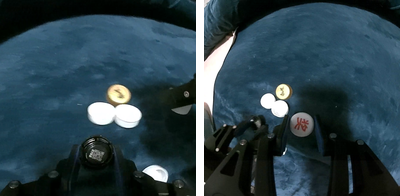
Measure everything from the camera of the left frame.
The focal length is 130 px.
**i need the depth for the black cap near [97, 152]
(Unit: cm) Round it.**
11 cm.

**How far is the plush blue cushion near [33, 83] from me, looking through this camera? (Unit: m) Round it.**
0.20 m.

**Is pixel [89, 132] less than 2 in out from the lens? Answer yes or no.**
No.

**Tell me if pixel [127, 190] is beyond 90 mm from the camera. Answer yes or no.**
No.

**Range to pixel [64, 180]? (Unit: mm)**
69 mm.

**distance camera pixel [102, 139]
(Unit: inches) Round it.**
5 in.

